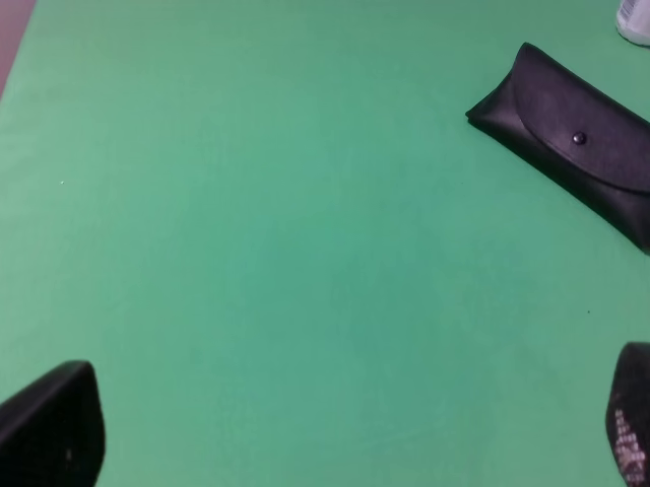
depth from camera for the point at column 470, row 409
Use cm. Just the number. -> 33.3
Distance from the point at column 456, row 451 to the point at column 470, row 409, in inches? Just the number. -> 1.0
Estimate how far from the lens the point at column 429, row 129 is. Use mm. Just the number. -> 440
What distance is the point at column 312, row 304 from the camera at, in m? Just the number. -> 0.365
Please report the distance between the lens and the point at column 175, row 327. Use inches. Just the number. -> 14.0
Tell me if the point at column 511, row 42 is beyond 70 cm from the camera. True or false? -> false
